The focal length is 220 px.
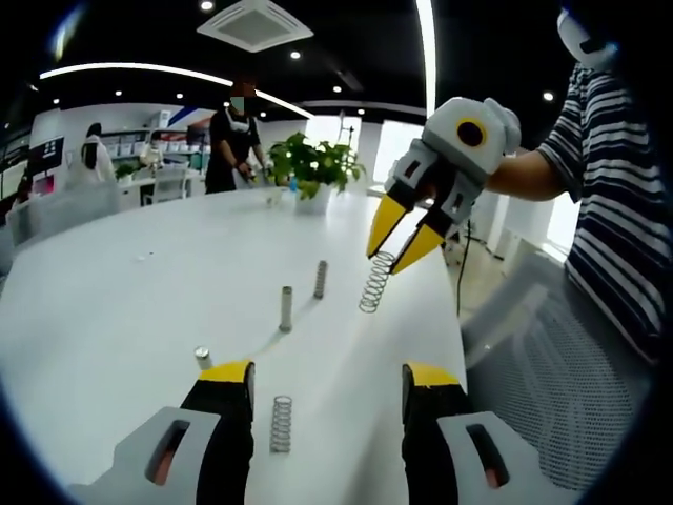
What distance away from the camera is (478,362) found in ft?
0.81

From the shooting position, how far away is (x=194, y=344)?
19.6 cm

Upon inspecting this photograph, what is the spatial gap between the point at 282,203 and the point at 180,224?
21.17 inches

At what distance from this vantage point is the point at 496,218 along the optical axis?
382.4cm

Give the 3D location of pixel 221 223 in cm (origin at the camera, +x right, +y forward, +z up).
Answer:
(-33.4, 60.2, 11.0)

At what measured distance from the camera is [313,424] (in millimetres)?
147

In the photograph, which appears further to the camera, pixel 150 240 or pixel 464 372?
pixel 150 240

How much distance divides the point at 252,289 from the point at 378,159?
5020 mm

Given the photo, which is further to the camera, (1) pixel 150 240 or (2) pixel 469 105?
(1) pixel 150 240

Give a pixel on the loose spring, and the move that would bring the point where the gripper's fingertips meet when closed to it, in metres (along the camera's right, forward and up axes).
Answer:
[281,423], offset (-0.045, 0.026, -0.074)

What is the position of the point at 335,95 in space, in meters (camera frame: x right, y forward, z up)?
(0.071, 3.967, 3.676)

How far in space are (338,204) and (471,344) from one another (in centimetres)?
101.4

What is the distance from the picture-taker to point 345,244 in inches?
22.71

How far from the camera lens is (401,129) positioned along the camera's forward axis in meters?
4.24

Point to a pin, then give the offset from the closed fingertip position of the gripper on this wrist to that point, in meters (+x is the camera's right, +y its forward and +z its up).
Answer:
[203, 358], offset (-0.096, 0.014, -0.012)

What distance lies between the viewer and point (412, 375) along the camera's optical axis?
89 millimetres

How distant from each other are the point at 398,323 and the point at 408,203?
191 mm

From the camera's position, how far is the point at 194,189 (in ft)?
7.97

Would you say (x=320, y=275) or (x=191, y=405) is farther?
(x=320, y=275)
